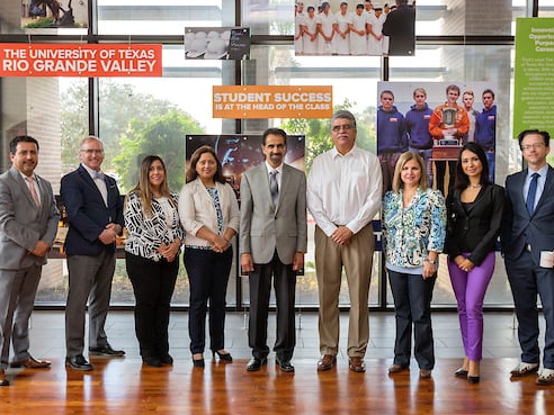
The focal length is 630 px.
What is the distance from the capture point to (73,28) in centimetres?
662

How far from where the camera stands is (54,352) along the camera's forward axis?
5.17 m

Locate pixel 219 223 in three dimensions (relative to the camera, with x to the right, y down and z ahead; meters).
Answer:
(-0.43, 0.12, 4.67)

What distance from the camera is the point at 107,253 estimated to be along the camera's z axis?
4.89 meters

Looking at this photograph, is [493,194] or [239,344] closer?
[493,194]

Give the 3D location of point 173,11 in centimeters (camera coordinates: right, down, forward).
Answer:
(-111, -210, 675)

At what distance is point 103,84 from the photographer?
6835 millimetres

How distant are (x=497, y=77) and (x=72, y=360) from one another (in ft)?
16.7

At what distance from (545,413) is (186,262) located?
2.63m

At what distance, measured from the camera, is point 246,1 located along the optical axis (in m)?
6.71

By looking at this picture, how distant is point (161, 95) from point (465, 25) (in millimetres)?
3355

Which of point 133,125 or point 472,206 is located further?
point 133,125

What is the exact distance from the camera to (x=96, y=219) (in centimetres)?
469

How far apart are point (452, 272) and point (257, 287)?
141 centimetres

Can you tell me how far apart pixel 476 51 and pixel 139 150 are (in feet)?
12.5

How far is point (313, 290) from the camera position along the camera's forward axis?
688cm

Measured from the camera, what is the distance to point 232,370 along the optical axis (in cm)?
461

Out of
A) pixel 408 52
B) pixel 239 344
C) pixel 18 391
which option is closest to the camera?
pixel 18 391

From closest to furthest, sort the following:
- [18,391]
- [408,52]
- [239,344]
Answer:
1. [18,391]
2. [239,344]
3. [408,52]

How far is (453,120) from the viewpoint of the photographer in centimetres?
623

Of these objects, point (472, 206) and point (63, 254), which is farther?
point (63, 254)

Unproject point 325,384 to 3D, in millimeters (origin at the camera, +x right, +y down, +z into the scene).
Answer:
(339, 1222, 4318)

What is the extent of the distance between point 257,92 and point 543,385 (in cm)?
380
